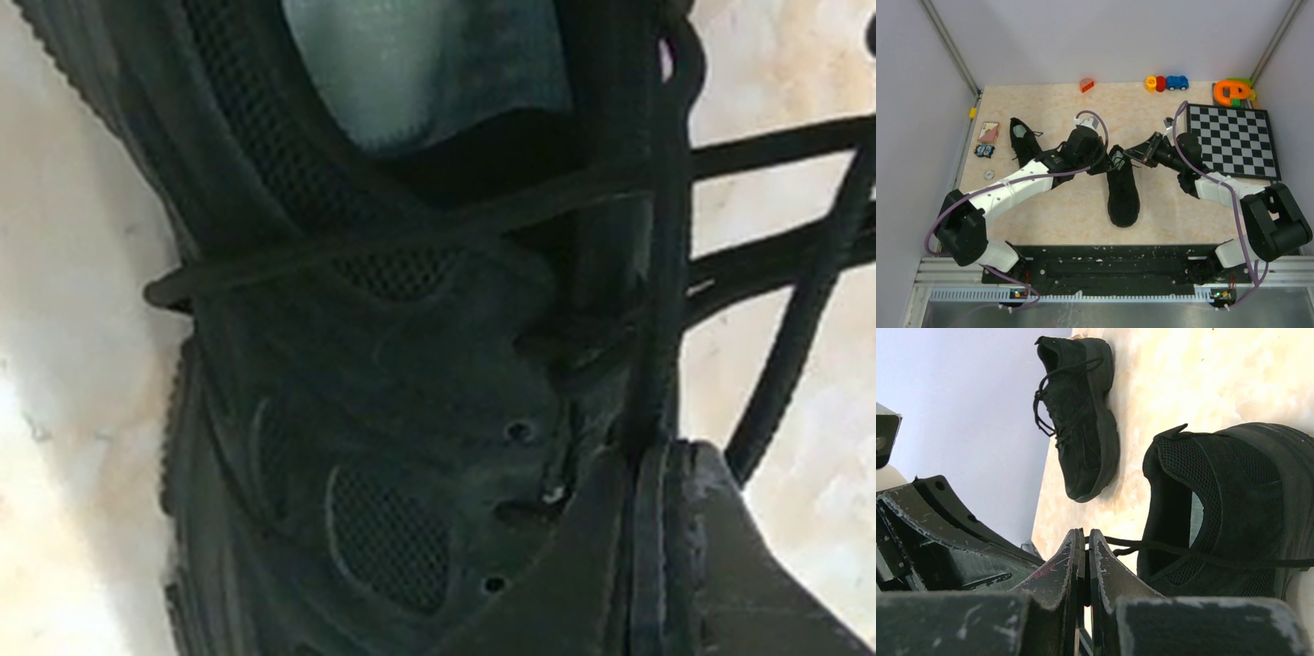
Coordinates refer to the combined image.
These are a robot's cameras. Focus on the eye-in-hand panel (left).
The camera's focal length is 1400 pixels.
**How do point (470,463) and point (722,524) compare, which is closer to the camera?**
Point (722,524) is nearer.

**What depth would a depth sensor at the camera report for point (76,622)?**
Approximately 28.3 centimeters.

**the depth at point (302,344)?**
About 20.0 centimeters from the camera.

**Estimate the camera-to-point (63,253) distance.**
Looks like 26.8 centimeters.

